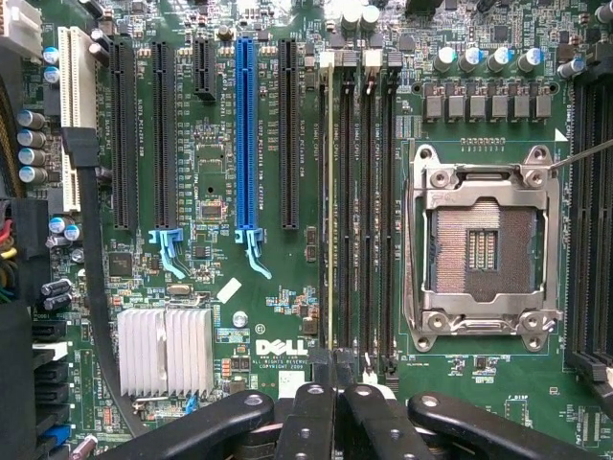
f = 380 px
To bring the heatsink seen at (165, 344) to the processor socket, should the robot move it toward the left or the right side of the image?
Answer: right
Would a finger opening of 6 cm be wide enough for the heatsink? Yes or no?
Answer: yes
